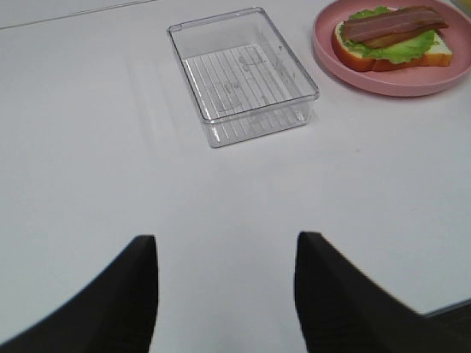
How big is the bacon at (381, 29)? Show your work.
Physical size ~ 13.2 cm
Endpoints: (343, 38), (441, 17)
Size in pixels = sqrt((441 - 343)**2 + (38 - 17)**2) = 100 px
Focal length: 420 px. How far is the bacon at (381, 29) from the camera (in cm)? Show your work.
Distance from the camera = focal length * physical size / size in pixels = 420 * 13.2 / 100 = 55.4 cm
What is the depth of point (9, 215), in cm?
43.0
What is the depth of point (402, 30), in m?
0.544
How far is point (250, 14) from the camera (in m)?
0.570
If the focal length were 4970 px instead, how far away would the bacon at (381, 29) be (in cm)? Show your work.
Distance from the camera = focal length * physical size / size in pixels = 4970 * 13.2 / 100 = 656.0 cm
